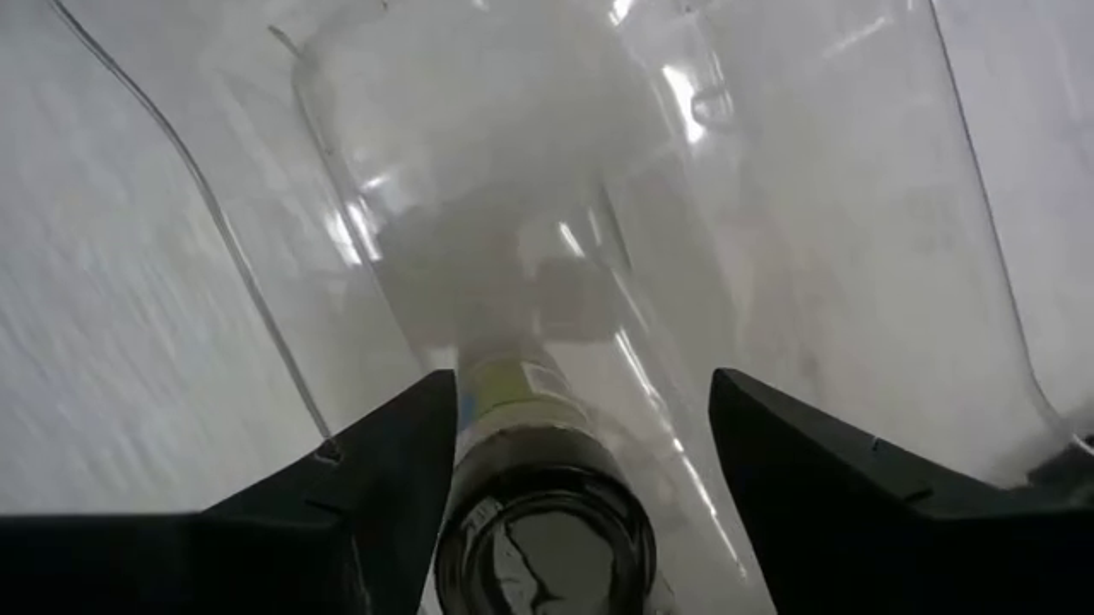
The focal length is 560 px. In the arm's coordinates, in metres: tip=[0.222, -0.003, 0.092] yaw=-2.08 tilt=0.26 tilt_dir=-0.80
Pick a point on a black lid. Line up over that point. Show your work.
Black lid: at (544, 547)
Going straight down, the gripper lands at: (551, 324)
Offset right in the image: about -0.011 m
Offset up in the image: about -0.026 m
Image right, in the arm's axes = (cos(yaw), sin(yaw)) = (cos(-2.08), sin(-2.08)) = (-0.487, -0.873)
Image up, in the arm's axes = (-sin(yaw), cos(yaw)) = (0.873, -0.487)
Move = offset right * image right + offset up * image up = -0.011 * (-0.487, -0.873) + (-0.026) * (0.873, -0.487) = (-0.017, 0.022) m
Target = tip + move = (0.222, -0.003) + (-0.017, 0.022) = (0.205, 0.019) m
Distance to move = sqrt((-0.017)^2 + 0.022^2) = 0.028 m
Lined up already (within 0.02 m)? 0.028 >= 0.02, so no
